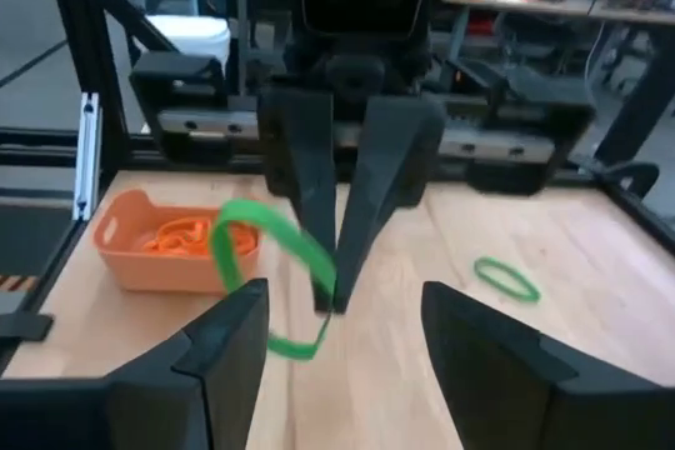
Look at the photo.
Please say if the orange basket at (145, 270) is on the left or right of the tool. Left
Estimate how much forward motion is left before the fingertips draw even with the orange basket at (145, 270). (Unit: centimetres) 23.3 centimetres
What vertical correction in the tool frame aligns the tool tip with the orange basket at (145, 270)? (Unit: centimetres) 11.0 centimetres down
